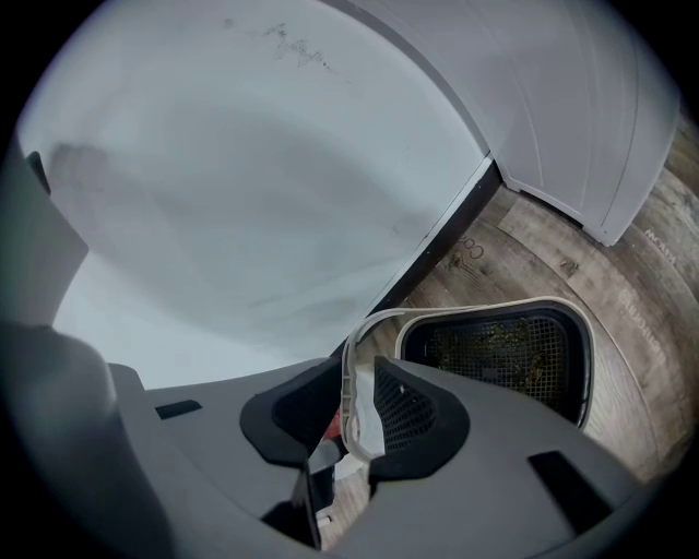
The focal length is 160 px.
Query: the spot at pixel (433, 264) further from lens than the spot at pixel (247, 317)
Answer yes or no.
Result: Yes
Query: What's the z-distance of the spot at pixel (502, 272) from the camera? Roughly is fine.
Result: Around 12 inches
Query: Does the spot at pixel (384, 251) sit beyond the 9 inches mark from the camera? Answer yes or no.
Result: Yes
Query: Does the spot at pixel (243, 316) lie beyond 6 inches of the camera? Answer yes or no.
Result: Yes
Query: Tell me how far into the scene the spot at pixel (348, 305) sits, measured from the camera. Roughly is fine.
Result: Around 17 inches
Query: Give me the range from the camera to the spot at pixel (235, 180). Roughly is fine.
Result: Around 7 inches
